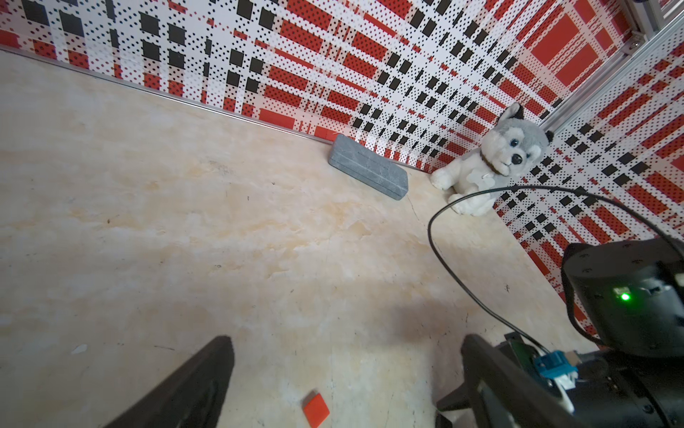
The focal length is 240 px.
Q1. If someone at the camera is told to take the rightmost of the two, which do they pick, the plush husky or the red cap located at column 316, row 409?
A1. the plush husky

Q2. Suppose the plush husky was accidentally set down in the red cap located at column 316, row 409's spot. To return it, should it go left or right in this view?
A2. right

Q3. If the camera faces along -z, as in OpenGL, which would have the larger z coordinate, the red cap located at column 316, row 409 or the plush husky?
A3. the red cap

Q4. If a ripple spread out evenly in all directions from the camera, which object would it pass second, the plush husky or the red cap located at column 316, row 409?
A4. the plush husky

